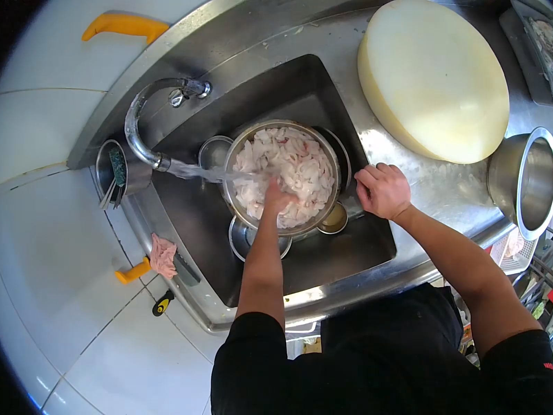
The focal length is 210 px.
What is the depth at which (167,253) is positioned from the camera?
0.533 m

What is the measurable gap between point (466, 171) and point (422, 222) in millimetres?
224

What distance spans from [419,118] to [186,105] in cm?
48.5

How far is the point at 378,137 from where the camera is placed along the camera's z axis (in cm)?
38.0

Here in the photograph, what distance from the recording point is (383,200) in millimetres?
369

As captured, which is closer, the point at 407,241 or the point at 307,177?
the point at 407,241

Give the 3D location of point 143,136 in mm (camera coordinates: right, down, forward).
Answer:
(-355, -185, 458)

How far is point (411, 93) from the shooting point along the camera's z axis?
0.899ft

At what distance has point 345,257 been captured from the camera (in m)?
0.607

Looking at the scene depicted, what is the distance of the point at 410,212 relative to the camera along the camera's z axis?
350mm

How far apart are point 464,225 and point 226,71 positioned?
0.683 meters

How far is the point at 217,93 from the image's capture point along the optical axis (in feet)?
1.353

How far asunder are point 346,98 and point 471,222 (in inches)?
17.80

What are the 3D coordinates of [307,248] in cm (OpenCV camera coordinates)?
(11.3, 14.9, 75.7)

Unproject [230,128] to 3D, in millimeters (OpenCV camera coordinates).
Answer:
(-172, -285, 721)

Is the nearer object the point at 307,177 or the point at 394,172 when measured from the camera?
the point at 394,172

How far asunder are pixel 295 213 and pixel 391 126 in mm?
423

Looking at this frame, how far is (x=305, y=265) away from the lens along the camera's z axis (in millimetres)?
636

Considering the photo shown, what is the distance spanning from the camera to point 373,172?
37.6 centimetres

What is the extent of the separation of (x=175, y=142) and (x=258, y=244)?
47.2cm
